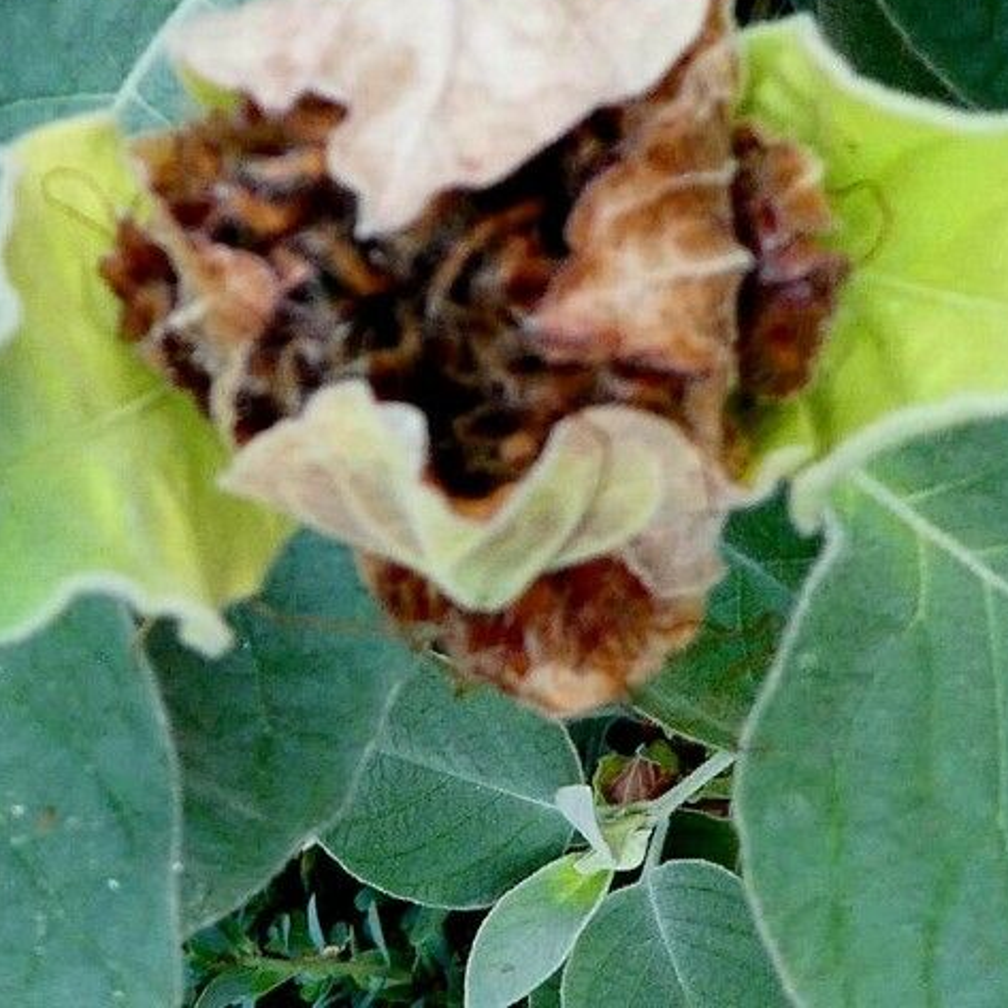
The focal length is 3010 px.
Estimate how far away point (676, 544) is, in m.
0.207
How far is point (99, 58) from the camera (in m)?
0.274
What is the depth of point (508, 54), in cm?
19.3
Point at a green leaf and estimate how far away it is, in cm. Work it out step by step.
Position in the image: (278, 721)
Edge pixels: (197, 925), (346, 550)
Span in the image = √((346 − 197)² + (925 − 550)²) = 404 px
Actual span ≈ 3.6 cm
Distance from the camera = focal length × actual span ÷ span in the image = 3010 × 3.6 ÷ 404 = 26.8 cm
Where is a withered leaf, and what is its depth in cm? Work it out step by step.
Position in the image: (454, 56)
Edge pixels: (190, 69), (719, 18)
Span in the image = √((719 − 190)² + (69 − 18)²) = 531 px
Actual span ≈ 3.4 cm
Distance from the camera = focal length × actual span ÷ span in the image = 3010 × 3.4 ÷ 531 = 19.3 cm
